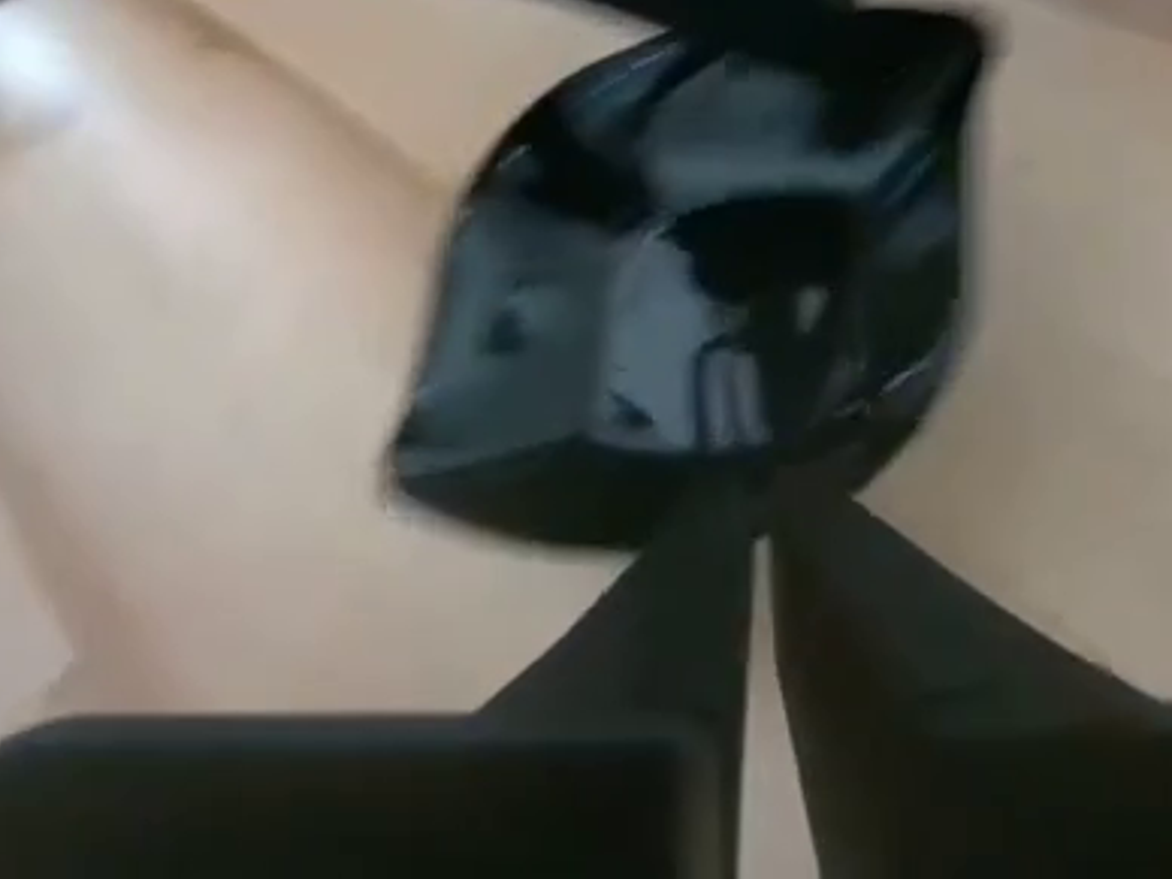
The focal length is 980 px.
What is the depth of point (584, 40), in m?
0.26
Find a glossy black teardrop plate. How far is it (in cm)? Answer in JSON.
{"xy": [693, 324], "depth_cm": 13.5}
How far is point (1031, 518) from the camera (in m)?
0.17
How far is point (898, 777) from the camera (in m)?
0.07
